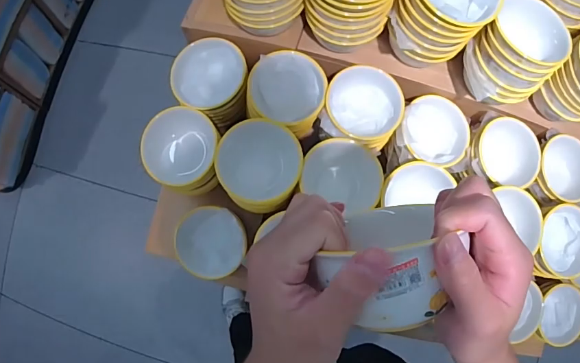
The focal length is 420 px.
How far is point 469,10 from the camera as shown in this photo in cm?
45.8

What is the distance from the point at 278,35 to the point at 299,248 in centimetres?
45.8

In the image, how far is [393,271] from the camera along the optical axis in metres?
0.219

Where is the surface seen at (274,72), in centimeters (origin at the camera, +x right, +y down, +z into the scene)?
(-2.7, -16.9, 64.2)

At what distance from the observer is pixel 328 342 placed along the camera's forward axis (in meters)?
0.223

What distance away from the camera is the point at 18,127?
1.481m

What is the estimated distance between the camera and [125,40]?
5.897 feet

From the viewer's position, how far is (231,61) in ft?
2.202

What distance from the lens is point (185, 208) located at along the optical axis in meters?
0.737

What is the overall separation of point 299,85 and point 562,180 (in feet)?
1.612

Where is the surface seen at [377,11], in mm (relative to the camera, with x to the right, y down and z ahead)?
(109, -230, 522)

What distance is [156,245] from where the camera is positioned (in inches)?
30.13

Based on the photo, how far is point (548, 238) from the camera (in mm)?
597

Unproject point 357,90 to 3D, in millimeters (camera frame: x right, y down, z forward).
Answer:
(101, -140, 630)
